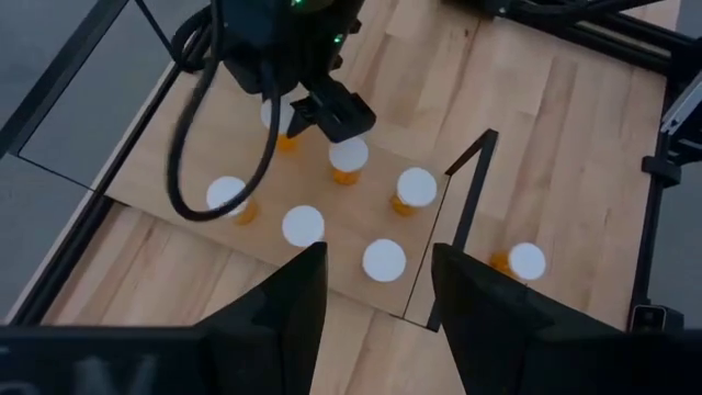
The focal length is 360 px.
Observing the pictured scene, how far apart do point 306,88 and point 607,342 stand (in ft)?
1.070

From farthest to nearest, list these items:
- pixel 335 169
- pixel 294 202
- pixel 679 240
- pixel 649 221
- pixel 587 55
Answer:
pixel 679 240, pixel 587 55, pixel 649 221, pixel 294 202, pixel 335 169

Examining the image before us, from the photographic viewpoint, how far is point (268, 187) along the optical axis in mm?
461

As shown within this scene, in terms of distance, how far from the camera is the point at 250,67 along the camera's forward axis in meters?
0.273

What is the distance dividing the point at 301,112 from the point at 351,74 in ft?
0.853

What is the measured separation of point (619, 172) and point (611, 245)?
0.396 ft

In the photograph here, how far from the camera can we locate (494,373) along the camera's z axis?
0.234 ft

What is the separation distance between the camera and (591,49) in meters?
0.616

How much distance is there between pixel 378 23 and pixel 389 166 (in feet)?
0.913

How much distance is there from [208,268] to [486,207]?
400 millimetres

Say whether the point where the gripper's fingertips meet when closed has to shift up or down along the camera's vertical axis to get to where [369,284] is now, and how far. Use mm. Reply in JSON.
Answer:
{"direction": "down", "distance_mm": 84}

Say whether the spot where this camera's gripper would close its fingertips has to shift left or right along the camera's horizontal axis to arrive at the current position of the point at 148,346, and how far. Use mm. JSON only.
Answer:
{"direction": "left", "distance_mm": 30}

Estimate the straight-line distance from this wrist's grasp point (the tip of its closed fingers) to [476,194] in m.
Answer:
0.248

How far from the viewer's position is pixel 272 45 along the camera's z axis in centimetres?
25.8

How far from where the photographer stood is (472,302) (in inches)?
3.14

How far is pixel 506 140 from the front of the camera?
0.554 m

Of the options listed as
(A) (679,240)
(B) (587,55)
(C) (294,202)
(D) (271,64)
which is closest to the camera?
(D) (271,64)

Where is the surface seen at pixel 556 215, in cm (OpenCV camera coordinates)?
(30.4, 2.2, 52.7)

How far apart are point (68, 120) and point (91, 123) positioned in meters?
0.088

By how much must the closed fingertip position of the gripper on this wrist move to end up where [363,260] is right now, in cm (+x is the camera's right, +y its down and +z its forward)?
(0.1, 4.5, 26.9)

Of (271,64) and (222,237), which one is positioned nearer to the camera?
(271,64)

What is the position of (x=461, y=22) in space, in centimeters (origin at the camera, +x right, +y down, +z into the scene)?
(18.7, -30.8, 61.0)

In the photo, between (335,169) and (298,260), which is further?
(335,169)

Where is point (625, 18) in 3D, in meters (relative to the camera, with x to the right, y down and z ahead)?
(0.479, -0.321, 0.617)

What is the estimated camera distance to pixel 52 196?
1255 mm

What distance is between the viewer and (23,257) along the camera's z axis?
1.202 meters

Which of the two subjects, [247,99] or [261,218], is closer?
[261,218]
